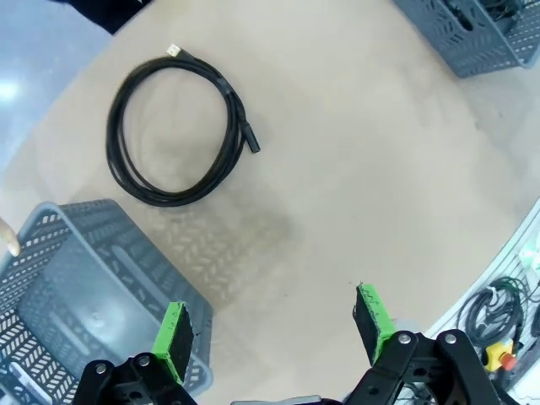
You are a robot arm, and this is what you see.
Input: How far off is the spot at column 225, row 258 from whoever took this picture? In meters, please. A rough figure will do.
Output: 0.36 meters.
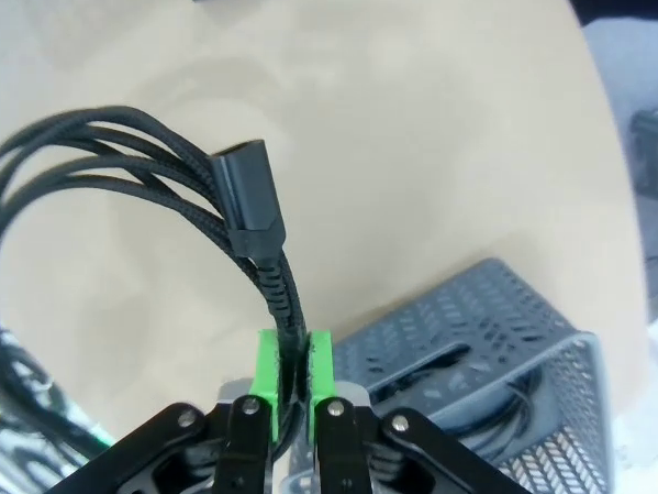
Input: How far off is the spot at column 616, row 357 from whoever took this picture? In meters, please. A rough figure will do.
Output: 0.36 meters.
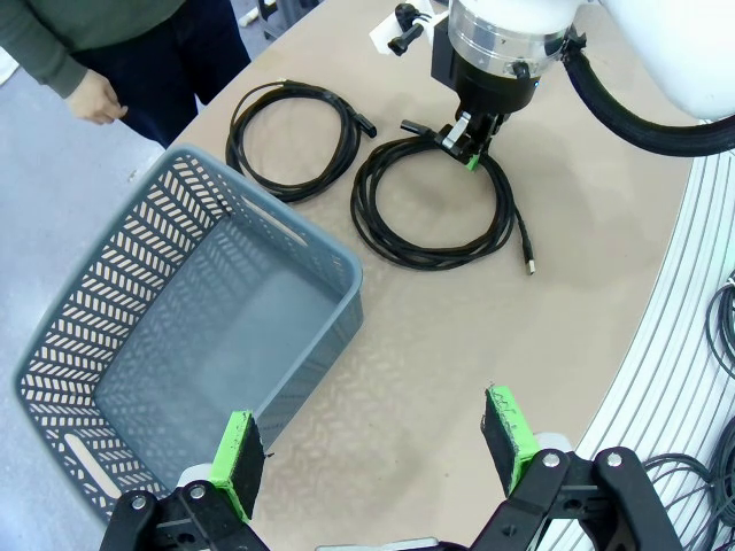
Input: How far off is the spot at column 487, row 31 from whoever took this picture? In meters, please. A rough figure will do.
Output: 0.23 meters.
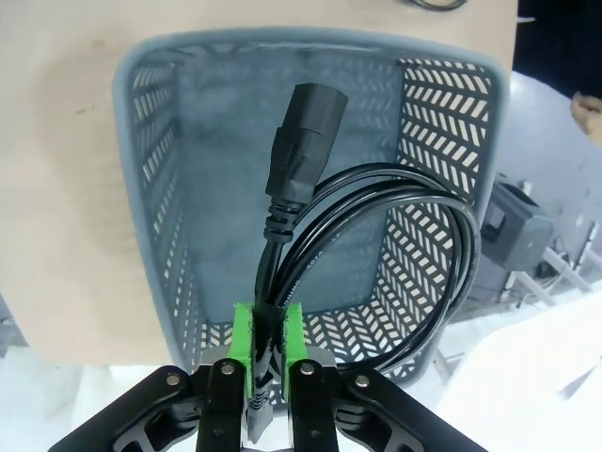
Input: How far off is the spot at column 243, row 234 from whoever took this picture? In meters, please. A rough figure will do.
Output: 0.32 meters.
